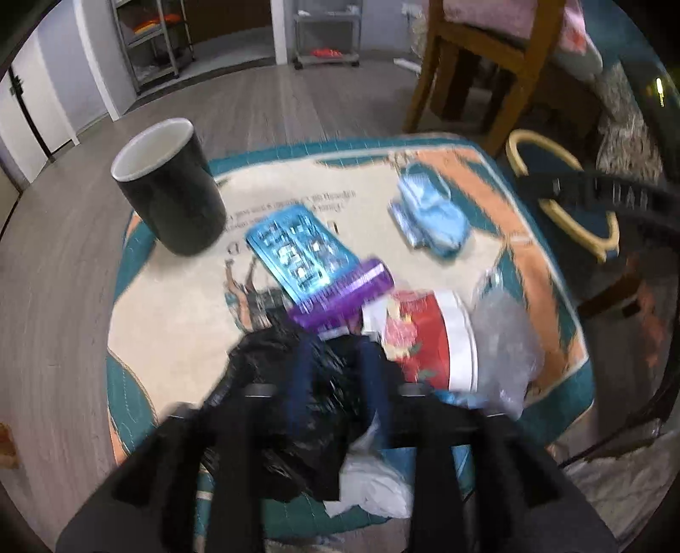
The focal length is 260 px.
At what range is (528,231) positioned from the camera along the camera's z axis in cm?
25.7

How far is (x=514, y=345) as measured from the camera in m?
0.148

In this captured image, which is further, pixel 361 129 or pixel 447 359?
pixel 361 129

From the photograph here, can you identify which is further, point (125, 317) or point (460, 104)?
point (460, 104)

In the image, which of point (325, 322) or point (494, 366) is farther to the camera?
point (325, 322)

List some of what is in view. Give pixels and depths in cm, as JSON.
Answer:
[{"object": "purple tube", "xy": [344, 294], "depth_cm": 19.2}, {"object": "black bag", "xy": [298, 409], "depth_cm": 7.8}]

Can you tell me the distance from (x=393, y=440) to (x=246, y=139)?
0.861 m

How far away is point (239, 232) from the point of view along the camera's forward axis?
0.251 meters

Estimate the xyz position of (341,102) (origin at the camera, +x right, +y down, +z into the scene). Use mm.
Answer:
(17, -661, 826)

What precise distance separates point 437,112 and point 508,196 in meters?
0.753

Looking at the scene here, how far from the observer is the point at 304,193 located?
0.274 meters

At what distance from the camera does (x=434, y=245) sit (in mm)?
232

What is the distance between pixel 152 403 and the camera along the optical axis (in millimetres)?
166

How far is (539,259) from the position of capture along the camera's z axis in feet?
0.783

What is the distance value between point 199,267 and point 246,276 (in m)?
0.053

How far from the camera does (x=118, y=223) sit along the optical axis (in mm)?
559

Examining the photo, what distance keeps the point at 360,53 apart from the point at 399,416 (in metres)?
1.728

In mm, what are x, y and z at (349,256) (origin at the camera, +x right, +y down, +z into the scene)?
(11, -20, 236)
